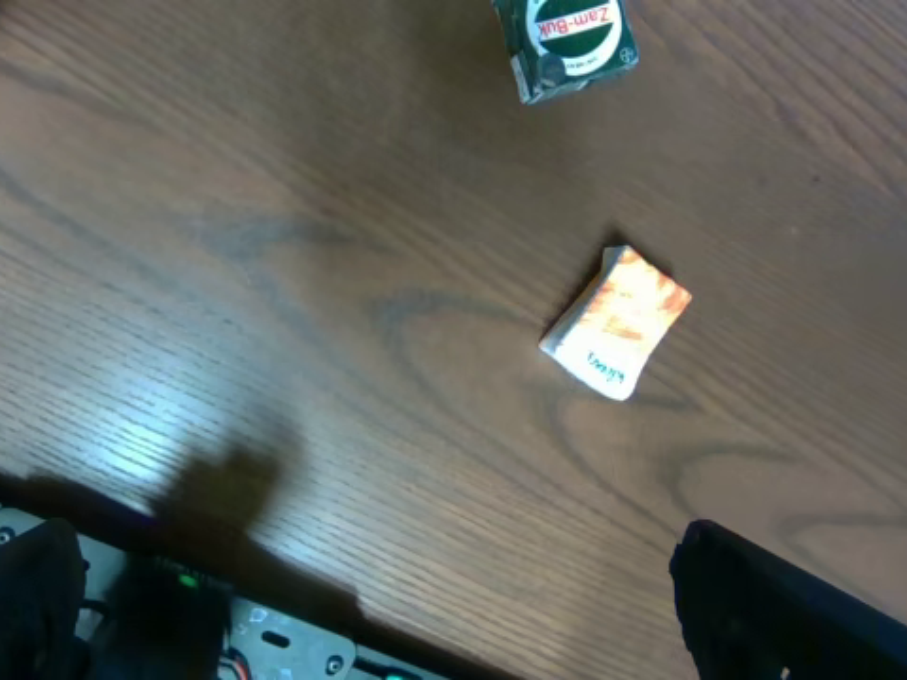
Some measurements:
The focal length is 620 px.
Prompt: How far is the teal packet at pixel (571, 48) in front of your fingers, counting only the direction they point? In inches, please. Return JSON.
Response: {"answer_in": 11.3}

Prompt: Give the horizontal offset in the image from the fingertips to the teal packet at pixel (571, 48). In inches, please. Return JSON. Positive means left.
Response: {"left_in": -4.2}

